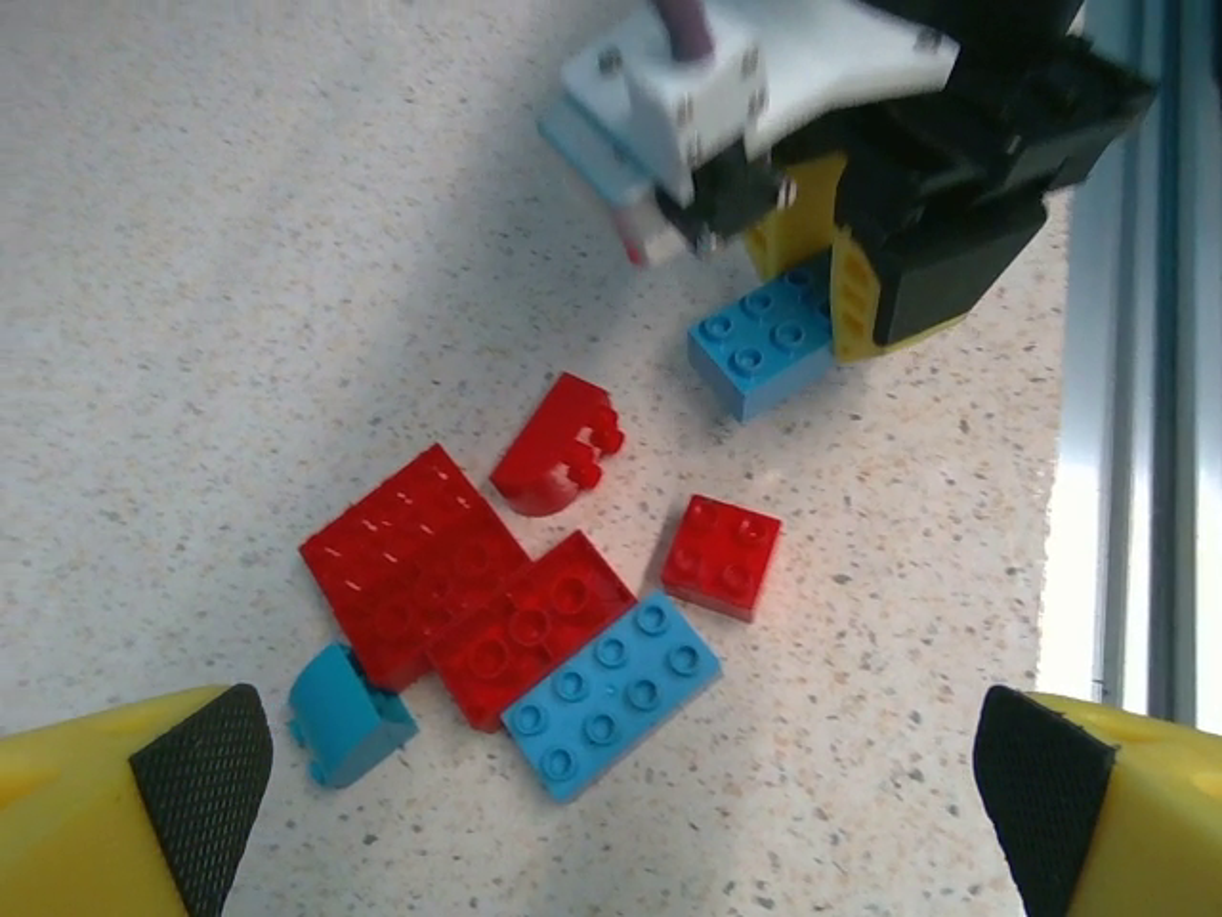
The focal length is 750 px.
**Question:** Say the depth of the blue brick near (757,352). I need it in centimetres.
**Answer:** 23.6

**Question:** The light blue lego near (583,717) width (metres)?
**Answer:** 0.031

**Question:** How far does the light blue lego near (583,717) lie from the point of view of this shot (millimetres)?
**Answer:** 225

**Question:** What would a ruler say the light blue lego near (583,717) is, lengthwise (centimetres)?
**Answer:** 6.3

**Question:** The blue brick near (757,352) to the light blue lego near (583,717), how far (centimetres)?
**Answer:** 12.5

